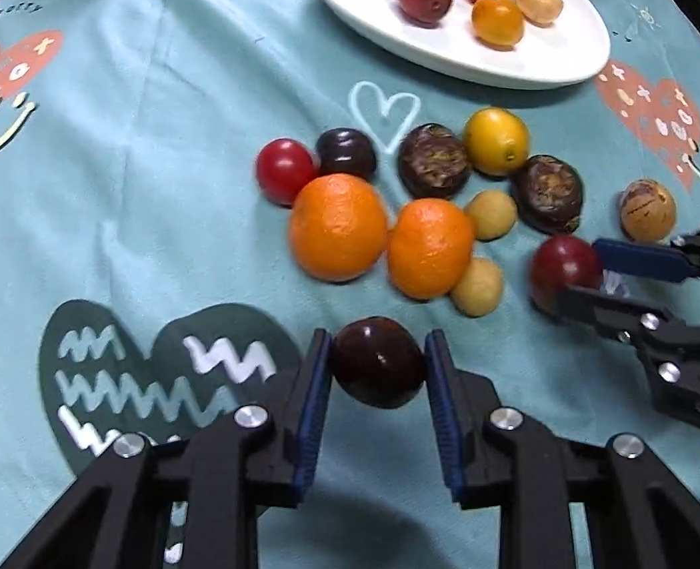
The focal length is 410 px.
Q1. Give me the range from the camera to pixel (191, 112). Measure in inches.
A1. 8.4 inches.

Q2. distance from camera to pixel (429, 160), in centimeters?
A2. 19.9 centimeters, roughly.

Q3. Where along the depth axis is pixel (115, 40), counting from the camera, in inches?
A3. Around 8.9 inches.

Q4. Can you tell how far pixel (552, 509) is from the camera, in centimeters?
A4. It's 5.4 centimeters away.

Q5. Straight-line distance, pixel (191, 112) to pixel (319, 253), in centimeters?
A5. Just about 12.8 centimeters.

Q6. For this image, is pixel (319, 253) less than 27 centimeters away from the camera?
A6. yes

